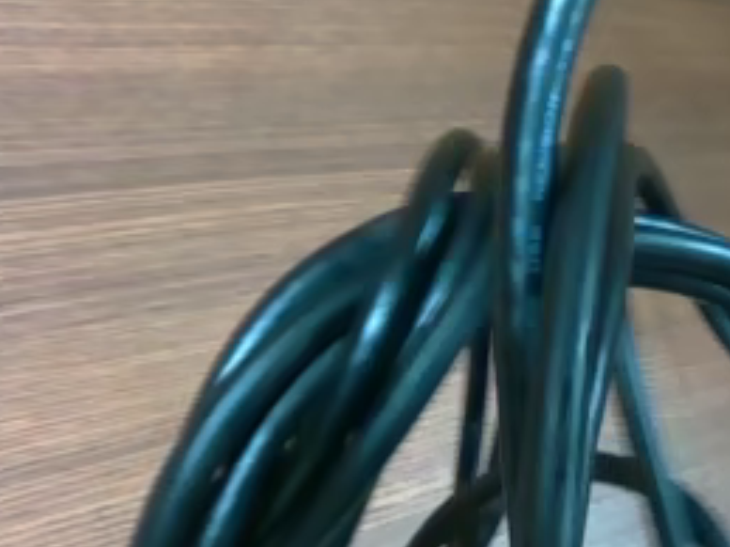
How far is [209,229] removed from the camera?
38.2 centimetres

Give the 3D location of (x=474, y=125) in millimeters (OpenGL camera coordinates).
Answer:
(56, 74, -460)

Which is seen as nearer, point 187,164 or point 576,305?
point 576,305

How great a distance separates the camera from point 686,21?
0.57 meters

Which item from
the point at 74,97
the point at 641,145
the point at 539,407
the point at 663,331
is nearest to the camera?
the point at 539,407

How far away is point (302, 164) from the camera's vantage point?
412 millimetres

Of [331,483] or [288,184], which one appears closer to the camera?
[331,483]

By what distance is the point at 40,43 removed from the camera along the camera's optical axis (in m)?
0.39

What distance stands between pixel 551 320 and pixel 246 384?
0.121 ft

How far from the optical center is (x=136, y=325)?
0.35 metres

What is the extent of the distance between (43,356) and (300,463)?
0.25 metres

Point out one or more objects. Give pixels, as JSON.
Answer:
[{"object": "cables", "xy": [545, 351]}]

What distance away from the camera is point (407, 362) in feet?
0.34

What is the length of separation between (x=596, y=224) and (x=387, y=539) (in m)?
0.29

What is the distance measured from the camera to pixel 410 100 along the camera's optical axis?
450mm

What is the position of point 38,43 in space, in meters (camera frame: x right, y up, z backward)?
(-0.124, 0.089, -0.388)

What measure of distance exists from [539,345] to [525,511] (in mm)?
15

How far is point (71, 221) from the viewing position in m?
0.36
